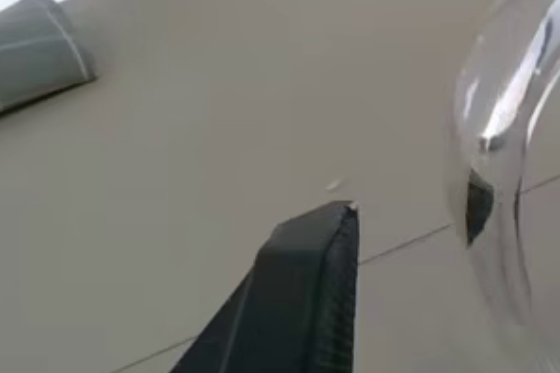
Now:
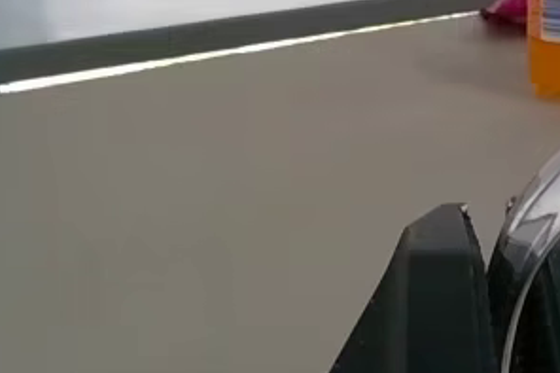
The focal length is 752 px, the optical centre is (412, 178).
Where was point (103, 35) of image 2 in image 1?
out of view
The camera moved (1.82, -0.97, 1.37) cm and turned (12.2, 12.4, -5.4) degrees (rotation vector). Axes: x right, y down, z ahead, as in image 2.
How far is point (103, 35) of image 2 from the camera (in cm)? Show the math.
In image 1: out of view, so can't triangulate
Depth ≈ 63.1 cm
